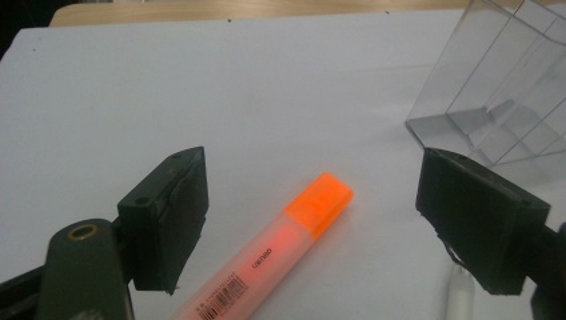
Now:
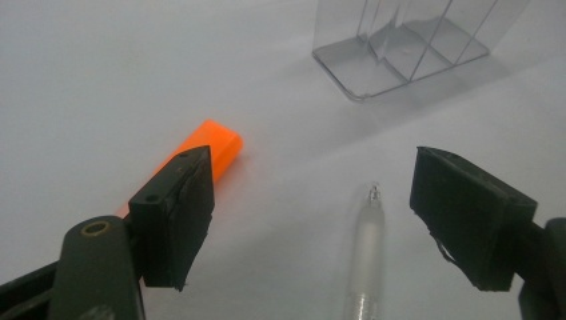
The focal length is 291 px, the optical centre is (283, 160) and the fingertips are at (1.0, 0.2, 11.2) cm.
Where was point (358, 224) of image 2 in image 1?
[449, 289]
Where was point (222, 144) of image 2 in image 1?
[337, 197]
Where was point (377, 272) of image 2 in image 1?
out of view
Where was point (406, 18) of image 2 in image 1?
[493, 105]
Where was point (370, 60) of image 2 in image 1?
[457, 136]
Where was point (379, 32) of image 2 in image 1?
[466, 114]
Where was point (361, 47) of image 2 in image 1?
[449, 124]
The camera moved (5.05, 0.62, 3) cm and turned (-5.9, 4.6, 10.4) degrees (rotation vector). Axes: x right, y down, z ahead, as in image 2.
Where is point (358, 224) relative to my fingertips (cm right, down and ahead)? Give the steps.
Match in image 1: (449, 289)
Lens distortion: small
Without the rotation = (449, 289) rotated by (5.9, -4.6, -10.4) degrees = (431, 223)
Shift in x = 431 - 358 = 73 px
Pixels from centre = 431 - 283 = 148 px
Depth = (focal length * move right - pixels from centre * move ahead) / shift = (291 * 5.05 - 148 * 3) / 73 = (1469.55 - 444) / 73 = 1025.55 / 73 = 14.0 cm
Right of the camera = (x - centre x) * depth / focal length = (358 - 283) * 14.0 / 291 = 3.6 cm
Down from the camera = (y - centre y) * depth / focal length = (224 - 160) * 14.0 / 291 = 3.1 cm
From the fingertips = (right, down, depth) - fingertips = (3.6, 3.1, 14.0) - (1.0, 0.2, 11.2) = (2.6, 2.9, 2.8) cm
Would closing now pinch that exact spot? no
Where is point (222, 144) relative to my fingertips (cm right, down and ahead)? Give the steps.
Match in image 1: (337, 197)
Lens distortion: small
Without the rotation = (337, 197) rotated by (5.9, -4.6, -10.4) degrees = (316, 159)
Shift in x = 316 - 222 = 94 px
Pixels from centre = 316 - 283 = 33 px
Depth = (focal length * move right - pixels from centre * move ahead) / shift = (291 * 5.05 - 33 * 3) / 94 = (1469.55 - 99) / 94 = 1370.55 / 94 = 14.6 cm
Right of the camera = (x - centre x) * depth / focal length = (222 - 283) * 14.6 / 291 = -3.1 cm
Down from the camera = (y - centre y) * depth / focal length = (144 - 160) * 14.6 / 291 = -0.8 cm
From the fingertips = (right, down, depth) - fingertips = (-3.1, -0.8, 14.6) - (1.0, 0.2, 11.2) = (-4.1, -1.0, 3.4) cm
Would closing now pinch that exact spot? no
